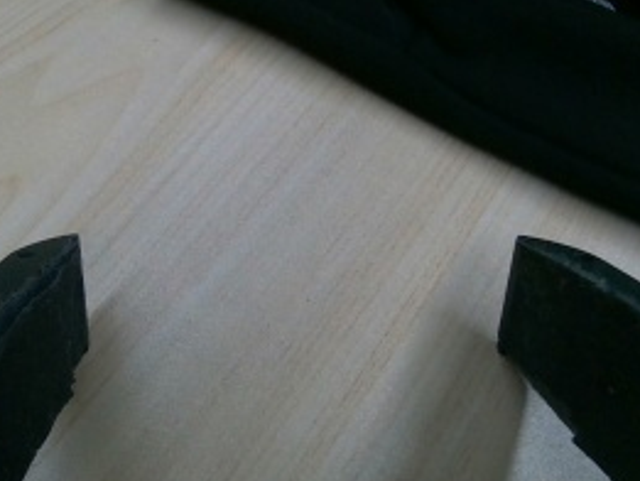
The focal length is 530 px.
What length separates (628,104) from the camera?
123mm

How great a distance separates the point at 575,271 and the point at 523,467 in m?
0.041

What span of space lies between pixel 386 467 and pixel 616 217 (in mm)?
76

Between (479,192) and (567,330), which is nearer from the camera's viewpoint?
(567,330)

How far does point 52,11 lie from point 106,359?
10.1 cm

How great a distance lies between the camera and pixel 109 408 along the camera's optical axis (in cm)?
9.4

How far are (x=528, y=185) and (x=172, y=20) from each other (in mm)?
100

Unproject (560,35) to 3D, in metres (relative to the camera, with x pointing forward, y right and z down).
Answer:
(0.134, 0.056, -0.049)

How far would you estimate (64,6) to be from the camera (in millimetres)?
139

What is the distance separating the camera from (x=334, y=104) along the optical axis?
0.133 metres

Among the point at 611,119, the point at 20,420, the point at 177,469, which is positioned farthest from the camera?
the point at 611,119

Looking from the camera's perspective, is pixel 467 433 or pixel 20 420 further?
pixel 467 433

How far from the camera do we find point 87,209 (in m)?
0.111

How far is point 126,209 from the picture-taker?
4.42 inches

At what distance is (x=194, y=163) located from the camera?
0.393 feet

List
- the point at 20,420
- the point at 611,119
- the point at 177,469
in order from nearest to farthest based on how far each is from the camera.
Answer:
the point at 20,420 < the point at 177,469 < the point at 611,119

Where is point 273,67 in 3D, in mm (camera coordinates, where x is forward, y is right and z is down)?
(136, -12, -45)

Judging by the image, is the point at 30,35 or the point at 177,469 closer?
the point at 177,469

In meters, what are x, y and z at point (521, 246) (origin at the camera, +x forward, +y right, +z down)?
(0.089, 0.031, 0.001)

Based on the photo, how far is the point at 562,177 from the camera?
12.9 cm

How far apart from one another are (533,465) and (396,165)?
0.066 metres

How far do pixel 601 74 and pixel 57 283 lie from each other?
0.123m

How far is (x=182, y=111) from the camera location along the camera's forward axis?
0.414 feet
